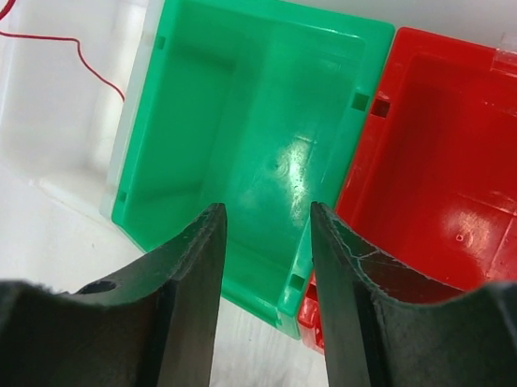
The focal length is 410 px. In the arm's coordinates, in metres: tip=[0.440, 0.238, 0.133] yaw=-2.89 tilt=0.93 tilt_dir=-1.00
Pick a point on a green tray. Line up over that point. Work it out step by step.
Green tray: pixel (265, 64)
Spot straight below the gripper: (342, 186)
Error right in the image ≈ -0.052 m
Error up in the image ≈ 0.082 m
Image right, in the arm's axes = (cos(yaw), sin(yaw)) = (cos(-2.89), sin(-2.89)) = (-0.969, -0.249)
Image up, in the arm's axes = (-sin(yaw), cos(yaw)) = (0.249, -0.969)
Move = error right × image right + error up × image up = -0.052 × (-0.969, -0.249) + 0.082 × (0.249, -0.969) = (0.071, -0.067) m
New position = tip + move = (0.440, 0.238) + (0.071, -0.067) = (0.511, 0.171) m
Distance to move = √(0.071² + (-0.067)²) = 0.098 m
Already lined up (within 0.02 m)? 0.098 ≥ 0.02, so no
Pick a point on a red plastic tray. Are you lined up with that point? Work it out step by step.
Red plastic tray: pixel (508, 181)
Spot straight below the gripper: (342, 186)
Error right in the image ≈ 0.093 m
Error up in the image ≈ 0.005 m
Image right, in the arm's axes = (cos(yaw), sin(yaw)) = (cos(-2.89), sin(-2.89)) = (-0.969, -0.249)
Image up, in the arm's axes = (-sin(yaw), cos(yaw)) = (0.249, -0.969)
Move = error right × image right + error up × image up = 0.093 × (-0.969, -0.249) + 0.005 × (0.249, -0.969) = (-0.089, -0.028) m
New position = tip + move = (0.440, 0.238) + (-0.089, -0.028) = (0.351, 0.210) m
Distance to move = √((-0.089)² + (-0.028)²) = 0.093 m
Lined up (within 0.02 m)? 0.093 ≥ 0.02, so no
